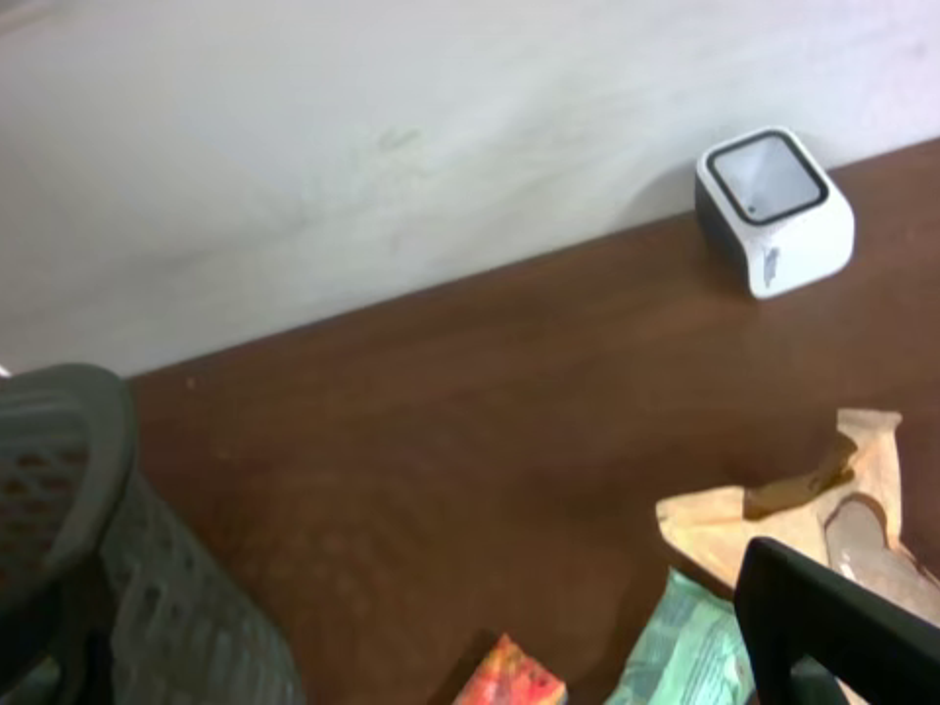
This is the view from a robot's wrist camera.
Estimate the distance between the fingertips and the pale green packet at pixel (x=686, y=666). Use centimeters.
32.2 centimeters.
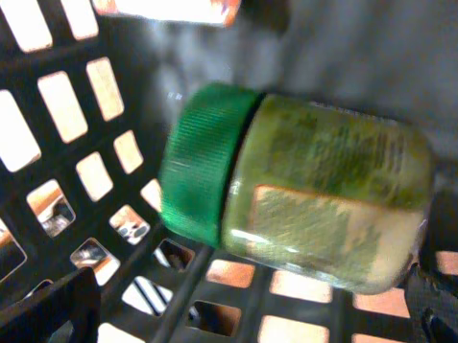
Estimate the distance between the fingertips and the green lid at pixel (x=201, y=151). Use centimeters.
4.4 centimeters.
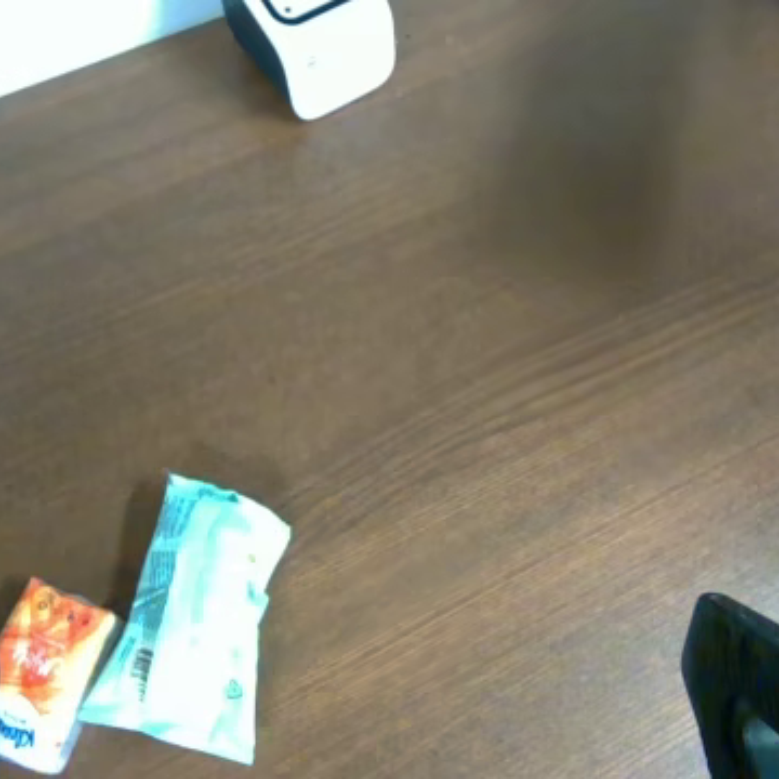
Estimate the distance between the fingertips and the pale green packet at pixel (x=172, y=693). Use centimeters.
25.8 centimeters.
